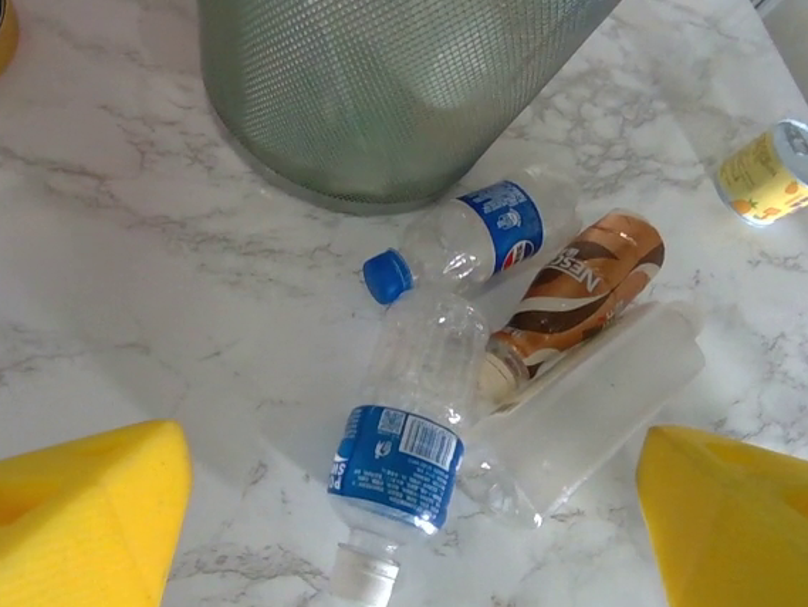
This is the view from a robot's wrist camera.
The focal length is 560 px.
If this photo were flipped horizontally, would the Pepsi bottle @ 484,232 appear on the left or right side of the gripper?
[A] left
[B] right
[A]
Is a small rightward camera yaw a good way to centre the brown-labelled bottle @ 581,289?
[A] yes
[B] no
[A]
